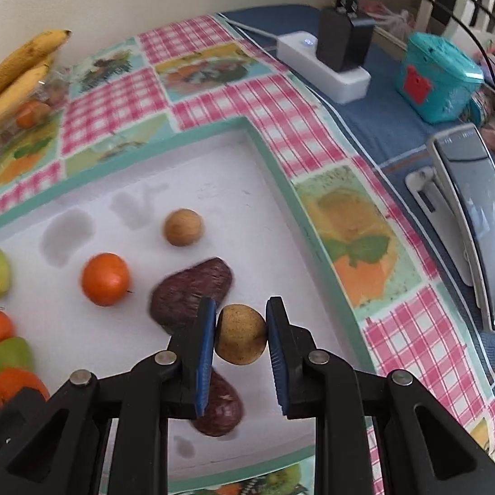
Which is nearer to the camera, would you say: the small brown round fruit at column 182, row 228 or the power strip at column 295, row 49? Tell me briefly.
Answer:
Should be the small brown round fruit.
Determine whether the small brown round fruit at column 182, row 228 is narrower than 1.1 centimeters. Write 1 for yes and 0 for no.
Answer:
0
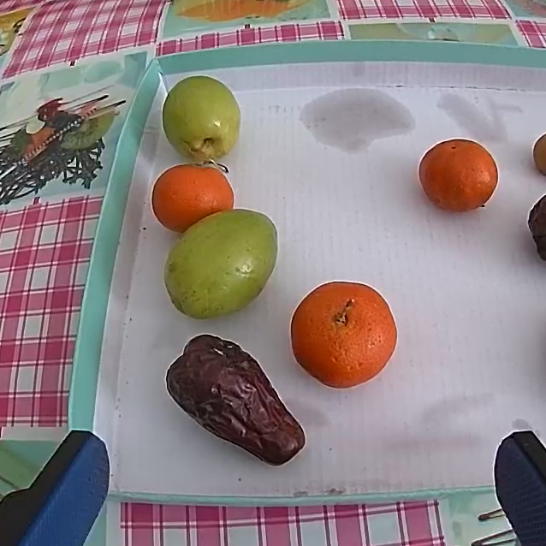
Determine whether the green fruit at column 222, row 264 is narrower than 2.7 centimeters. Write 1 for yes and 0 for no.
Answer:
0
